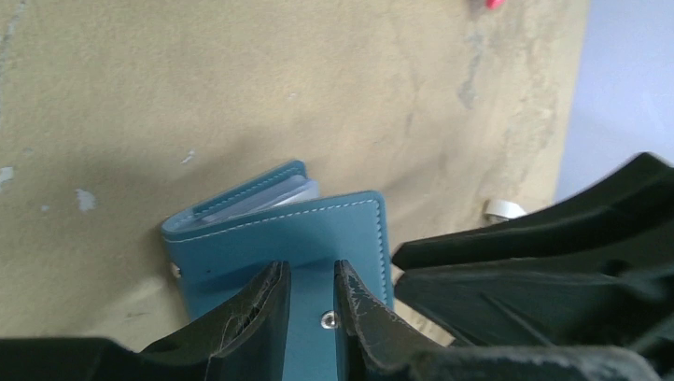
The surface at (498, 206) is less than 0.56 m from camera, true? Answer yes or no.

Yes.

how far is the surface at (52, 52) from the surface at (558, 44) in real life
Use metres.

~0.510 m.

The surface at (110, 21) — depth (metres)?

~0.119 m.

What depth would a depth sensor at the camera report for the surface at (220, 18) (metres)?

~0.146 m.

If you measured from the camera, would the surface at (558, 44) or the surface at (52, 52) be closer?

The surface at (52, 52).

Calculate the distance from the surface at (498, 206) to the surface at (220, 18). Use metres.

~0.326 m.

